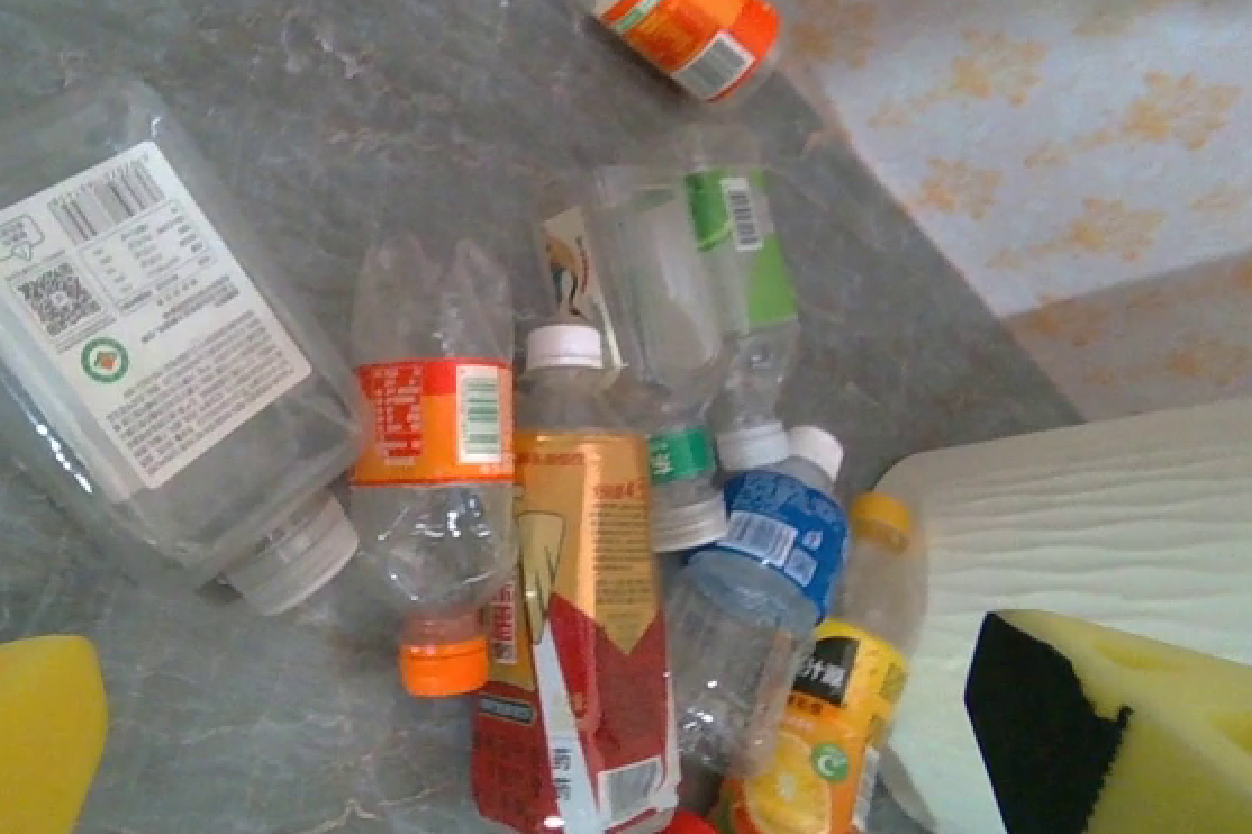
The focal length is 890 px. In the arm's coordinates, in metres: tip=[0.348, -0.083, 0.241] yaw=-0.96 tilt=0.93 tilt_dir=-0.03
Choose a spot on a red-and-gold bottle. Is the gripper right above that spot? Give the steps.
Red-and-gold bottle: pixel (578, 668)
Spot straight below the gripper: (80, 598)
Gap right in the image ≈ 0.145 m
Gap up in the image ≈ -0.026 m
Image right, in the arm's axes = (cos(yaw), sin(yaw)) = (cos(-0.96), sin(-0.96)) = (0.574, -0.819)
Image up, in the arm's axes = (-sin(yaw), cos(yaw)) = (0.819, 0.574)
Move = gap right × image right + gap up × image up = 0.145 × (0.574, -0.819) + (-0.026) × (0.819, 0.574) = (0.062, -0.134) m
New position = tip + move = (0.348, -0.083) + (0.062, -0.134) = (0.410, -0.217) m
Distance to move = √(0.062² + (-0.134)²) = 0.148 m
Lined up (within 0.02 m)? 0.148 ≥ 0.02, so no
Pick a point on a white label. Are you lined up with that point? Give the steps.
White label: pixel (129, 331)
Spot straight below the gripper: (80, 598)
Gap right in the image ≈ -0.004 m
Gap up in the image ≈ 0.073 m
Image right, in the arm's axes = (cos(yaw), sin(yaw)) = (cos(-0.96), sin(-0.96)) = (0.574, -0.819)
Image up, in the arm's axes = (-sin(yaw), cos(yaw)) = (0.819, 0.574)
Move = gap right × image right + gap up × image up = -0.004 × (0.574, -0.819) + 0.073 × (0.819, 0.574) = (0.057, 0.045) m
New position = tip + move = (0.348, -0.083) + (0.057, 0.045) = (0.405, -0.038) m
Distance to move = √(0.057² + 0.045²) = 0.073 m
Lined up (within 0.02 m)? 0.073 ≥ 0.02, so no
